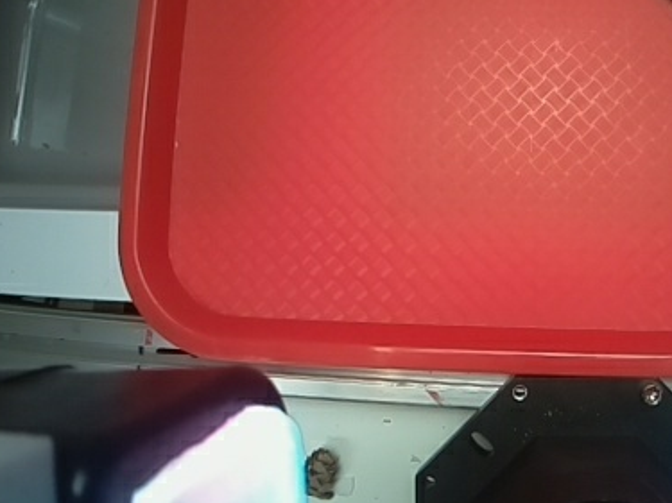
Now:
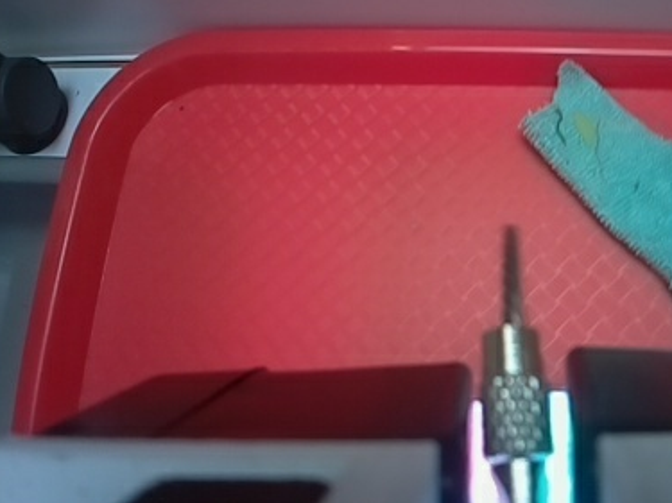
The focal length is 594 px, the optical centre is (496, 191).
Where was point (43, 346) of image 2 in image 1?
[155, 8]
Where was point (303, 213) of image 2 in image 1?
out of view
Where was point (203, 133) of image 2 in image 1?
out of view
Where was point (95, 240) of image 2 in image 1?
out of view
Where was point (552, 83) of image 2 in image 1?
out of view
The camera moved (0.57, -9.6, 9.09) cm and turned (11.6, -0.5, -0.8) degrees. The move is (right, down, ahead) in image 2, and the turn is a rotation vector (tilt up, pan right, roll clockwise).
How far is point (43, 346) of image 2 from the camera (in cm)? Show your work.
Same point in image 1: (155, 8)
Lens distortion: too large to triangulate
Depth by eye ≈ 22.0 cm
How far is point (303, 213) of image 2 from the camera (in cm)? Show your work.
Same point in image 1: out of view, so can't triangulate
Depth by eye ≈ 24.3 cm
